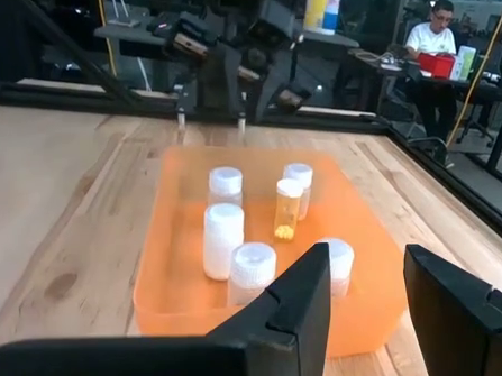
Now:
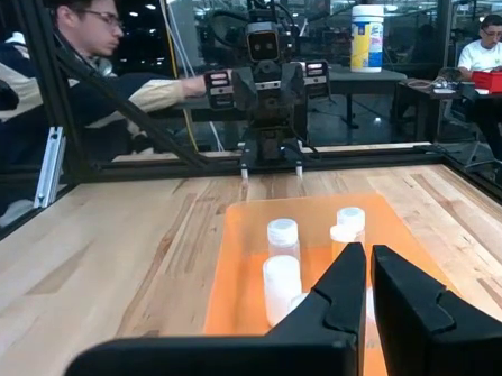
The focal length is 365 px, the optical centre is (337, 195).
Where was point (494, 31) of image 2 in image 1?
[444, 17]
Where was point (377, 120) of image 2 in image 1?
[319, 88]
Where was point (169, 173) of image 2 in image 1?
[89, 106]
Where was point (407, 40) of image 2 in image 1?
[360, 10]
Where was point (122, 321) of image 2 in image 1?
[31, 261]
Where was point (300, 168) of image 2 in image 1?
[243, 121]
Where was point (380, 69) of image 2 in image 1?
[333, 32]
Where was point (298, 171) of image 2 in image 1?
[240, 123]
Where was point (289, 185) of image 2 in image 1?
[229, 137]
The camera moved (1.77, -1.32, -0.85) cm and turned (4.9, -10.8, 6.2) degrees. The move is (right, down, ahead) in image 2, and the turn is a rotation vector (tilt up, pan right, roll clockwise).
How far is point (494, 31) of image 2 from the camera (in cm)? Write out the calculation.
In image 1: (444, 17)
Lens distortion: small
With the camera's turn undone = (444, 17) rotated by (-4.9, 10.8, -6.2) degrees = (498, 29)
Disparity in x = 498 - 494 = 4 px, too small to triangulate
Depth ≈ 269.5 cm
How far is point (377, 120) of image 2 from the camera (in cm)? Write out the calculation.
In image 1: (319, 88)
Lens distortion: small
With the camera's turn undone = (319, 88) rotated by (-4.9, 10.8, -6.2) degrees = (378, 119)
Disparity in x = 378 - 377 = 1 px, too small to triangulate
Depth ≈ 343.4 cm
